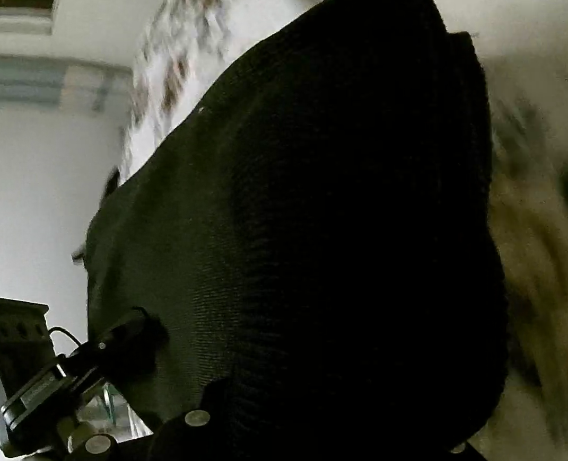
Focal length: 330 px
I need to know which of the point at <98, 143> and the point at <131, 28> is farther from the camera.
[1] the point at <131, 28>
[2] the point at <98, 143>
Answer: [2] the point at <98, 143>
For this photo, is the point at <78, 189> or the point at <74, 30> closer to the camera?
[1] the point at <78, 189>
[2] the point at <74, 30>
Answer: [2] the point at <74, 30>
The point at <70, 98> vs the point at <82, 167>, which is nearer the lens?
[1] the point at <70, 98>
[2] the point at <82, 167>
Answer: [1] the point at <70, 98>
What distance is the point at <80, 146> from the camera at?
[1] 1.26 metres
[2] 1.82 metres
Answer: [2] 1.82 metres
